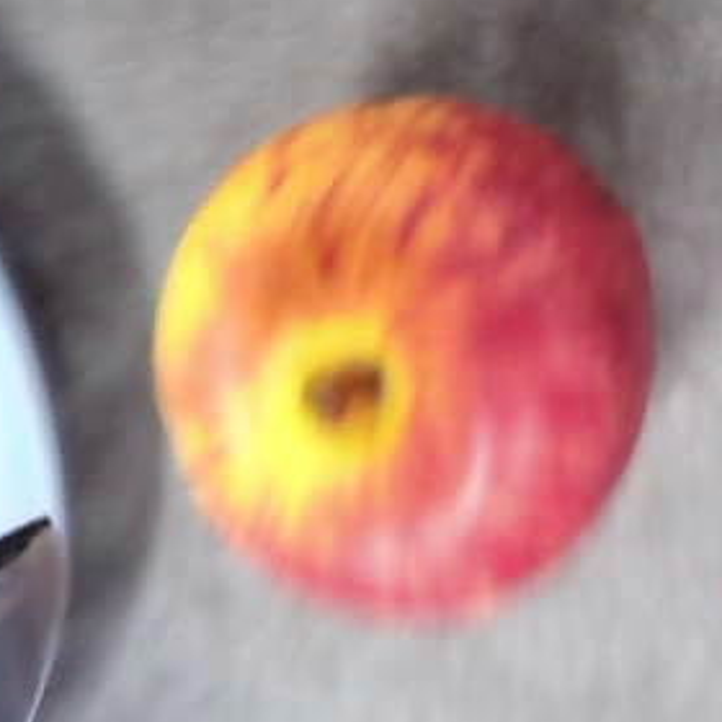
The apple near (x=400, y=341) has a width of 6.9 centimetres.
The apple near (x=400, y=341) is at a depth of 15.1 centimetres.
